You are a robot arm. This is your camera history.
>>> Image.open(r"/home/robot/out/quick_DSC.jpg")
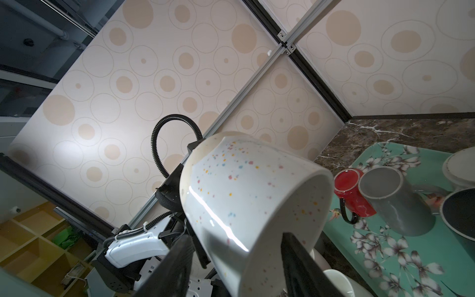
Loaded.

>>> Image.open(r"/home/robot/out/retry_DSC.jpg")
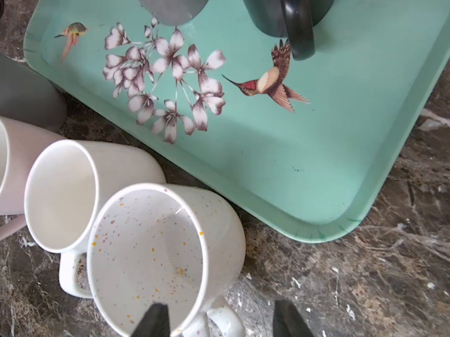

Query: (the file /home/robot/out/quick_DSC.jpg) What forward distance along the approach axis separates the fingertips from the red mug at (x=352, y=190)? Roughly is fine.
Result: 0.25 meters
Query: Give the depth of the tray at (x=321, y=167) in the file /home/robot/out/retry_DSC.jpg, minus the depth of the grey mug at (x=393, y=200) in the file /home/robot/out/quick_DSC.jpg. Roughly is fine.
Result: -0.07 meters
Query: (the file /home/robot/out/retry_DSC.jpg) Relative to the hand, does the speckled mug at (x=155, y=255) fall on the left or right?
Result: left
